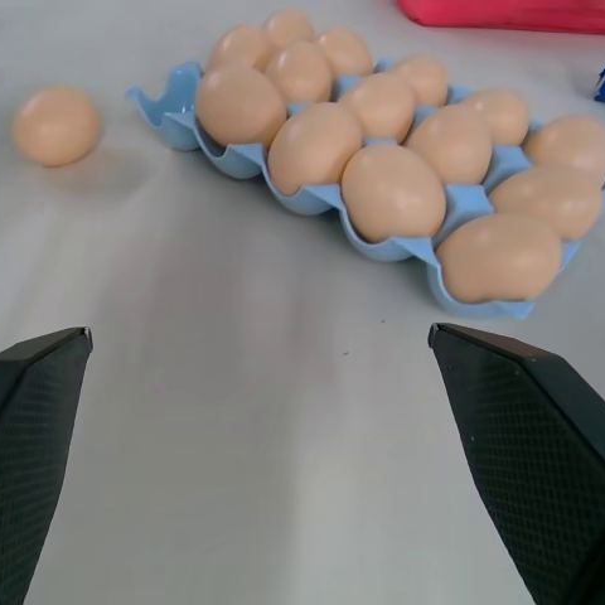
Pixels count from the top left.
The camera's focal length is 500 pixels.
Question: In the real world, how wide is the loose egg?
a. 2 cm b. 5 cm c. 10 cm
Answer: b. 5 cm

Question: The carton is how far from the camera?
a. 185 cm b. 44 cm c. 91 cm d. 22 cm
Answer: d. 22 cm

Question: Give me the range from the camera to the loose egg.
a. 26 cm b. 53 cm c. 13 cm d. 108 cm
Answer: a. 26 cm

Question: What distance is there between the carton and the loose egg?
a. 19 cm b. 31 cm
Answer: a. 19 cm

